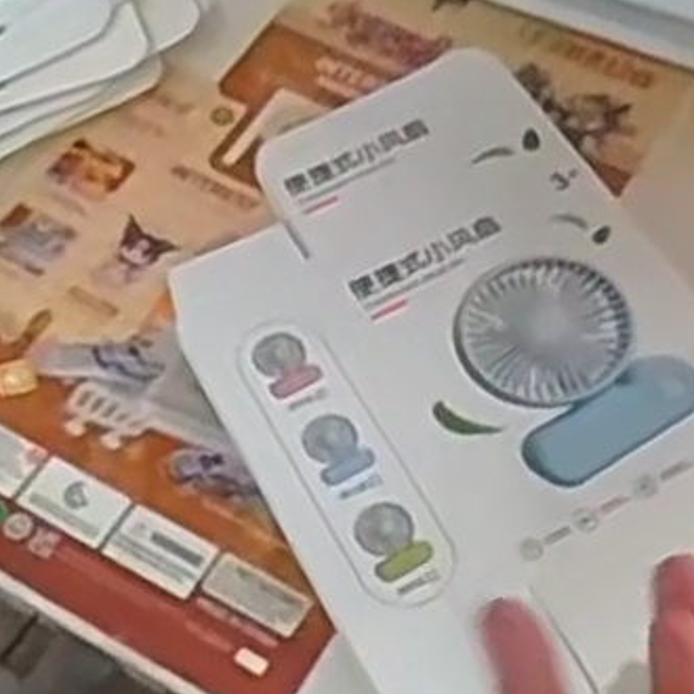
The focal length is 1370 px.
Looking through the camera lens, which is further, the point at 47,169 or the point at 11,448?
the point at 47,169

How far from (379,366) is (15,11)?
0.18 m

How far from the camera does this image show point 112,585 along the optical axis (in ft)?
1.53

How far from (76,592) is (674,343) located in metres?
0.22

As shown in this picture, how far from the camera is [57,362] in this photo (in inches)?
20.41

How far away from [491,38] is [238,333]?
0.18 meters

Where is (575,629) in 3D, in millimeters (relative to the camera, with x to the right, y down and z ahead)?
(73, 90, 433)

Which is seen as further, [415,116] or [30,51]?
[415,116]

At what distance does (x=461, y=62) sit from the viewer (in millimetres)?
566

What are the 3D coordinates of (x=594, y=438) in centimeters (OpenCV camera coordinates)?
(8.5, 3.1, 46.5)

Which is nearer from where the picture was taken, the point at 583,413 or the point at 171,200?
the point at 583,413

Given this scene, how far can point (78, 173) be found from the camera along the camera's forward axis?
22.27 inches

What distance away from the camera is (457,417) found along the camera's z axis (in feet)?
1.56

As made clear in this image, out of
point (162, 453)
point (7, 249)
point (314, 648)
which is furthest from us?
point (7, 249)

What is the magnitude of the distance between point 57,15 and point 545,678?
34.6 cm

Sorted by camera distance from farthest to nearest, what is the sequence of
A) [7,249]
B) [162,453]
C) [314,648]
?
1. [7,249]
2. [162,453]
3. [314,648]

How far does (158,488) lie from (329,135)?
0.17 metres

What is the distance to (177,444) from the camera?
49.5 cm

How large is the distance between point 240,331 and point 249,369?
0.056 ft

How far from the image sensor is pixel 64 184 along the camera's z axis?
56.3 centimetres

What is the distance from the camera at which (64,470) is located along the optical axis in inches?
19.39

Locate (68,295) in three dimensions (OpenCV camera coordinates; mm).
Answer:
(-107, -20, 534)

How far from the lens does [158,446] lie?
1.627 feet
